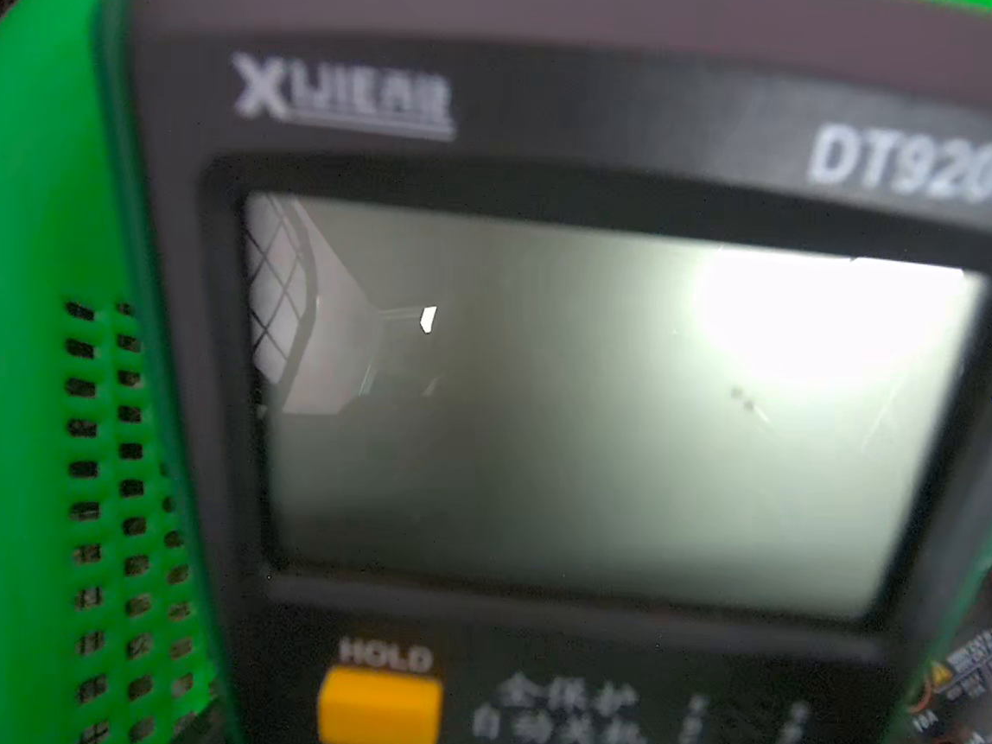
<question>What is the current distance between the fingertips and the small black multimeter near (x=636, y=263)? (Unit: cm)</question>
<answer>Roughly 7.6 cm.</answer>
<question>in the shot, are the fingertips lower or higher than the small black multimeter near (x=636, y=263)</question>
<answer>Lower.</answer>
